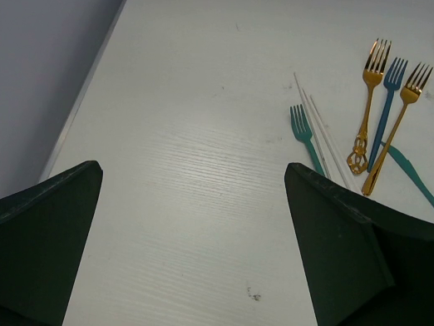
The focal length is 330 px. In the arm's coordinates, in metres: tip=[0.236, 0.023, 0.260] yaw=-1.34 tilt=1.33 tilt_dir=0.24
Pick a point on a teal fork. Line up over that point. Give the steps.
Teal fork: at (305, 134)
Going straight down, the gripper lands at: (209, 240)
Offset right in the picture ≈ 0.128 m
Offset up in the picture ≈ 0.132 m
Picture right, in the arm's axes = (cos(yaw), sin(yaw)) = (cos(-1.34), sin(-1.34)) = (0.229, -0.973)
Picture up, in the arm's axes = (-sin(yaw), cos(yaw)) = (0.973, 0.229)
Move = offset right * picture right + offset up * picture up = 0.128 * (0.229, -0.973) + 0.132 * (0.973, 0.229) = (0.158, -0.094) m
Goal = tip + move = (0.236, 0.023) + (0.158, -0.094) = (0.394, -0.071) m
Distance to move = sqrt(0.158^2 + (-0.094)^2) = 0.184 m
Lined up to begin with (within 0.02 m)? 0.184 >= 0.02, so no
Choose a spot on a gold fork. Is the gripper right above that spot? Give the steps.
Gold fork: at (369, 106)
Going straight down, the gripper lands at: (209, 240)
Offset right in the picture ≈ 0.219 m
Offset up in the picture ≈ 0.171 m
Picture right, in the arm's axes = (cos(yaw), sin(yaw)) = (cos(-1.34), sin(-1.34)) = (0.229, -0.973)
Picture up, in the arm's axes = (-sin(yaw), cos(yaw)) = (0.973, 0.229)
Move = offset right * picture right + offset up * picture up = 0.219 * (0.229, -0.973) + 0.171 * (0.973, 0.229) = (0.217, -0.174) m
Goal = tip + move = (0.236, 0.023) + (0.217, -0.174) = (0.453, -0.151) m
Distance to move = sqrt(0.217^2 + (-0.174)^2) = 0.278 m
Lined up (within 0.02 m)? 0.278 >= 0.02, so no
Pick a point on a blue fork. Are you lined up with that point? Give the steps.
Blue fork: at (386, 106)
Going straight down, the gripper lands at: (209, 240)
Offset right in the picture ≈ 0.243 m
Offset up in the picture ≈ 0.171 m
Picture right, in the arm's axes = (cos(yaw), sin(yaw)) = (cos(-1.34), sin(-1.34)) = (0.229, -0.973)
Picture up, in the arm's axes = (-sin(yaw), cos(yaw)) = (0.973, 0.229)
Move = offset right * picture right + offset up * picture up = 0.243 * (0.229, -0.973) + 0.171 * (0.973, 0.229) = (0.222, -0.197) m
Goal = tip + move = (0.236, 0.023) + (0.222, -0.197) = (0.458, -0.174) m
Distance to move = sqrt(0.222^2 + (-0.197)^2) = 0.297 m
Lined up (within 0.02 m)? 0.297 >= 0.02, so no
